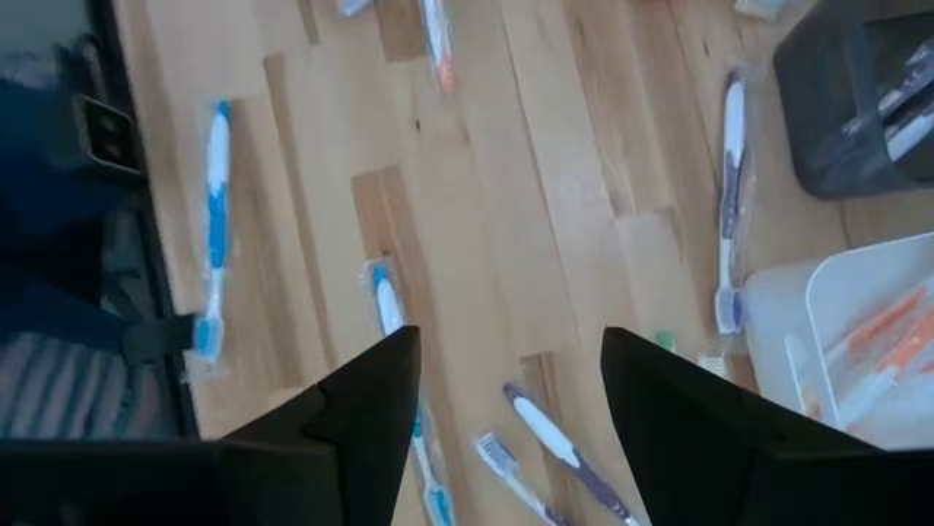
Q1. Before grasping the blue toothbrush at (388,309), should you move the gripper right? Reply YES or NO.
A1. NO

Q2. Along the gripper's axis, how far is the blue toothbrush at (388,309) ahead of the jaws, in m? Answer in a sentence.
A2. Only counting the approach direction, the blue toothbrush at (388,309) is forward of the fingertip plane by 0.199 m.

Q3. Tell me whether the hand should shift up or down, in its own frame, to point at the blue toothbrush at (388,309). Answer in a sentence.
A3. In the end effector's frame, the vertical direction toward the blue toothbrush at (388,309) is down.

